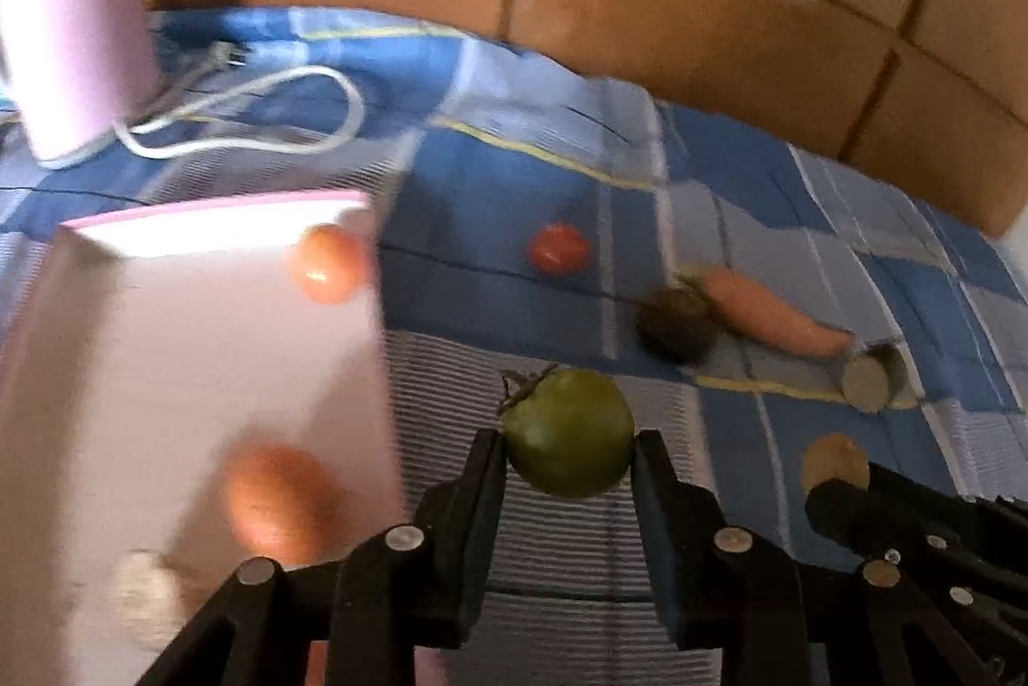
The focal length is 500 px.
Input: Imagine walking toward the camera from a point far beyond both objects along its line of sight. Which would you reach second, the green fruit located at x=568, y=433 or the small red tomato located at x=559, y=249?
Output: The green fruit
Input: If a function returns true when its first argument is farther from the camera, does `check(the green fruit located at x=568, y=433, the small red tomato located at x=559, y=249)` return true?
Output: No
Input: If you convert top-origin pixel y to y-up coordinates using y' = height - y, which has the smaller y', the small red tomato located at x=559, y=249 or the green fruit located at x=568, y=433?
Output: The green fruit
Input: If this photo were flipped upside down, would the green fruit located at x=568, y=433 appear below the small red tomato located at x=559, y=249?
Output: No
